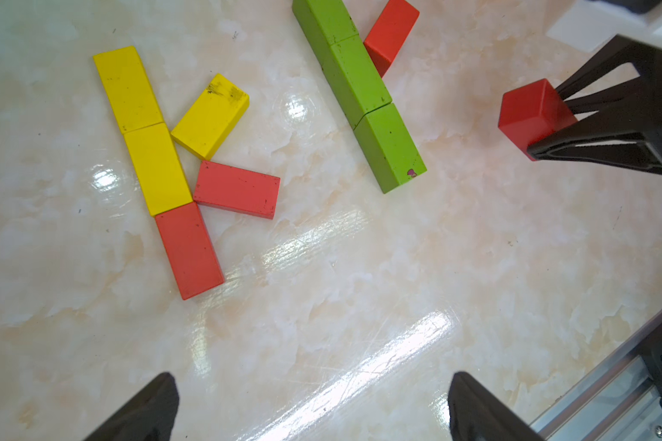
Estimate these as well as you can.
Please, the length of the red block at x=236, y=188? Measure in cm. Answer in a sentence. The real-world length of the red block at x=236, y=188 comes to approximately 5.9cm.
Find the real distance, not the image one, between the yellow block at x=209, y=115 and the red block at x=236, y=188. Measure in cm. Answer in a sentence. In the real scene, the yellow block at x=209, y=115 and the red block at x=236, y=188 are separated by 5.7cm, point to point.
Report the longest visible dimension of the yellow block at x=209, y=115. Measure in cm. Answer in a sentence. The longest side of the yellow block at x=209, y=115 is approximately 6.0cm.
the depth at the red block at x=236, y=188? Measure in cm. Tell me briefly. The red block at x=236, y=188 is at a depth of 21.6cm.
